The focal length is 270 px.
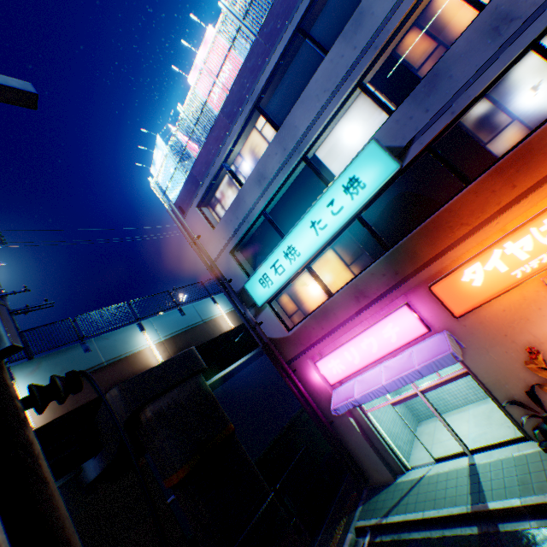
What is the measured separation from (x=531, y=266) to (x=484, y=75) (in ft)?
16.2

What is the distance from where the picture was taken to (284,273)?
37.0ft

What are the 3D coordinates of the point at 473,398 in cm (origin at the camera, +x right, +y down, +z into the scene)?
(822, 516, 1127)

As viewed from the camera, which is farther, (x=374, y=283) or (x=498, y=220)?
(x=374, y=283)

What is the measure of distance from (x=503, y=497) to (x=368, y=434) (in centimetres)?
443

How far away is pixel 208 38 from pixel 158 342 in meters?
15.4

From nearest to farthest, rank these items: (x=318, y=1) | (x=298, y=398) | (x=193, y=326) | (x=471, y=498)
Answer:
(x=471, y=498) < (x=318, y=1) < (x=298, y=398) < (x=193, y=326)

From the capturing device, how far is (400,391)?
12953mm

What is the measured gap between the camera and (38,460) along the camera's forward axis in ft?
3.31

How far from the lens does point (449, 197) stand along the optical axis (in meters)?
8.20

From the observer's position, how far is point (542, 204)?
23.0 ft

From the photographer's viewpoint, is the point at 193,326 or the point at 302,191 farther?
the point at 193,326

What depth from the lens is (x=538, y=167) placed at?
6.54 metres

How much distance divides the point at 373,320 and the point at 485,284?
360 centimetres

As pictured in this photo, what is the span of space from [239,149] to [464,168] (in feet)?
28.3

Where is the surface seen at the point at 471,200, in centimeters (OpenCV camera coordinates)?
(534, -197, 738)

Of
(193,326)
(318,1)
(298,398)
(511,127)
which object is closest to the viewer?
(511,127)

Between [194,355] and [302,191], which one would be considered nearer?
[302,191]

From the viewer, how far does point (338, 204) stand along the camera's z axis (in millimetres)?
9406

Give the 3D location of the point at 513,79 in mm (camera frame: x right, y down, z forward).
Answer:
(6074, -4927, 6930)

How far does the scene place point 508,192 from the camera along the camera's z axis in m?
6.92

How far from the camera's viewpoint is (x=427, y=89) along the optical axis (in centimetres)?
746

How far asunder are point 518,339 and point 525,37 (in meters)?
7.45
